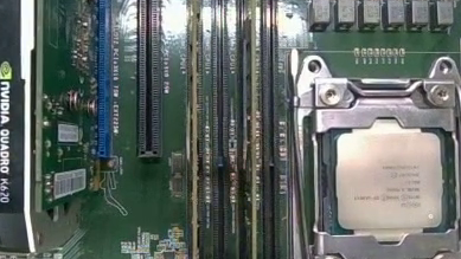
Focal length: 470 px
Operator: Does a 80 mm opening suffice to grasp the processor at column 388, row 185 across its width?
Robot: Yes.
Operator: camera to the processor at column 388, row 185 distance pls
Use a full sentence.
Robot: From the viewpoint of this photo, the processor at column 388, row 185 is 7.4 in away.
